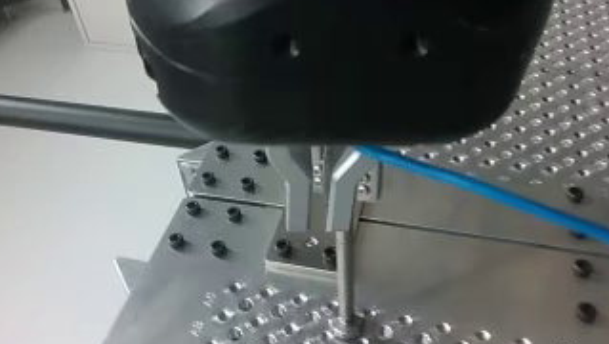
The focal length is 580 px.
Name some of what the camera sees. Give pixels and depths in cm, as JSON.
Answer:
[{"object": "post", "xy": [346, 283], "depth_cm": 29.1}]

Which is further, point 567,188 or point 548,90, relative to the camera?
point 548,90

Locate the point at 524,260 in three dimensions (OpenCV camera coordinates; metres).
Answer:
(0.129, 0.052, 0.350)

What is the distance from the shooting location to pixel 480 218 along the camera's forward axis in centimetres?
37.7

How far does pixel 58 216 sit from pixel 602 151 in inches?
51.44

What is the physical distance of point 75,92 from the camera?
1770mm

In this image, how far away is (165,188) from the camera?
147.8cm

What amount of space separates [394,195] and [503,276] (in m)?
0.087

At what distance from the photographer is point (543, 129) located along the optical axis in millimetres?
437

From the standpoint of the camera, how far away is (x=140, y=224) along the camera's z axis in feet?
4.576

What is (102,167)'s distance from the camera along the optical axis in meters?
1.545

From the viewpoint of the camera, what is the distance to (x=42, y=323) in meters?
1.201

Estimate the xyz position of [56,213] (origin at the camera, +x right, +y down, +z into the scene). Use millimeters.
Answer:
(-626, 103, 1435)

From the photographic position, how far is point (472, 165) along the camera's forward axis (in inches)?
16.25

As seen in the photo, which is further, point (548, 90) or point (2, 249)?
point (2, 249)

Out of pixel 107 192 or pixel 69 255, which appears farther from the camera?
pixel 107 192

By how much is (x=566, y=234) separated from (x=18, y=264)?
1278mm

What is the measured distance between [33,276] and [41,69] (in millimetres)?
858
